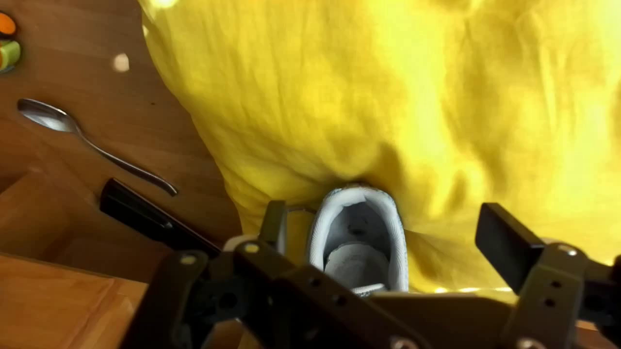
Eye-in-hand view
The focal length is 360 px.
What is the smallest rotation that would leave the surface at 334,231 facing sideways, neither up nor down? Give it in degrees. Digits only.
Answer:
35
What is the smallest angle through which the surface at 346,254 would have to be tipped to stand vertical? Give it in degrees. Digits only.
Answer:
8
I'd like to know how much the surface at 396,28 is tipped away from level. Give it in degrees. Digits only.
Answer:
30
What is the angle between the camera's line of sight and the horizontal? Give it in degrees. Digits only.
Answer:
52
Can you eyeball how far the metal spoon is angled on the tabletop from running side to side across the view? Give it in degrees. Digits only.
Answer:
32
